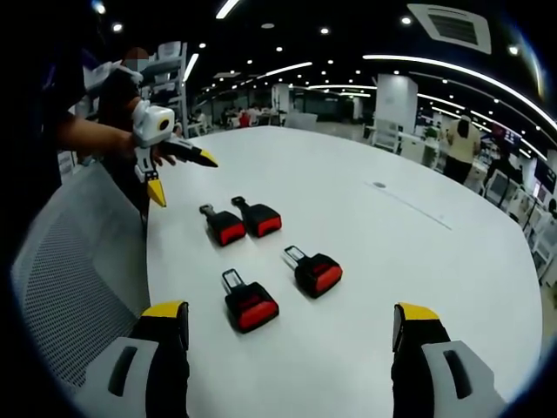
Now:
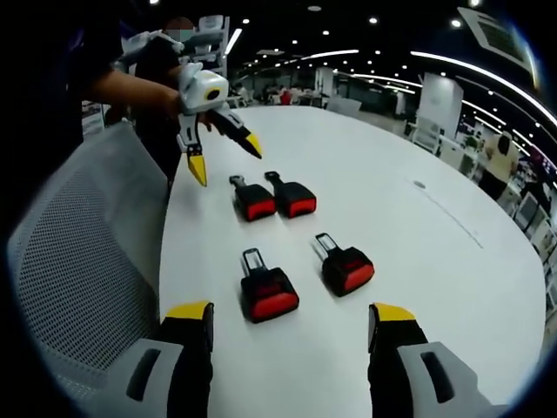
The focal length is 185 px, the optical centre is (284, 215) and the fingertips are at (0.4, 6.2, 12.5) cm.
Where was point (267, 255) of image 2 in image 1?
[244, 273]
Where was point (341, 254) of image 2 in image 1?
[310, 262]
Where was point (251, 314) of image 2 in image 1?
[239, 326]
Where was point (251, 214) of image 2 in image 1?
[224, 239]
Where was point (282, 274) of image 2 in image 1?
[260, 287]
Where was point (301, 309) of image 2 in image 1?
[282, 315]
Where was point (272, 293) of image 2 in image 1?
[254, 304]
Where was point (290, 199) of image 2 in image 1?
[257, 220]
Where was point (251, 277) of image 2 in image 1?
[233, 294]
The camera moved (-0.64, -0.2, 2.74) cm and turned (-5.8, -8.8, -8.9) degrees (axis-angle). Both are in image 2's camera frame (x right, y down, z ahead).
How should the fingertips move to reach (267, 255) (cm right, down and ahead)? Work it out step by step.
Match in image 1: (244, 273)
Lens distortion: small
Without the rotation = (244, 273) rotated by (5.8, 8.8, 8.9) degrees = (267, 248)
Shift in y = 248 - 255 = -7 px, too small to triangulate
Depth by eye ≈ 23.3 cm
Right of the camera = (x - centre x) · depth / focal length = (267 - 284) · 23.3 / 185 = -2.1 cm
Down from the camera = (y - centre y) · depth / focal length = (255 - 215) · 23.3 / 185 = 5.0 cm
Offset = (right, down, depth) - fingertips = (-2.1, 5.0, 23.3) - (0.4, 6.2, 12.5) = (-2.5, -1.2, 10.8) cm
Would closing now pinch that exact spot? no
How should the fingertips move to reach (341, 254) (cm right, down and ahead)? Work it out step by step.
Match in image 1: (310, 262)
Lens distortion: small
Without the rotation = (310, 262) rotated by (5.8, 8.8, 8.9) degrees = (333, 249)
Shift in x = 333 - 341 = -8 px, too small to triangulate
Depth by eye ≈ 20.3 cm
Right of the camera ≈ 6.6 cm
Down from the camera ≈ 4.5 cm
Offset = (right, down, depth) - fingertips = (6.6, 4.5, 20.3) - (0.4, 6.2, 12.5) = (6.2, -1.7, 7.8) cm
Would closing now pinch that exact spot? no
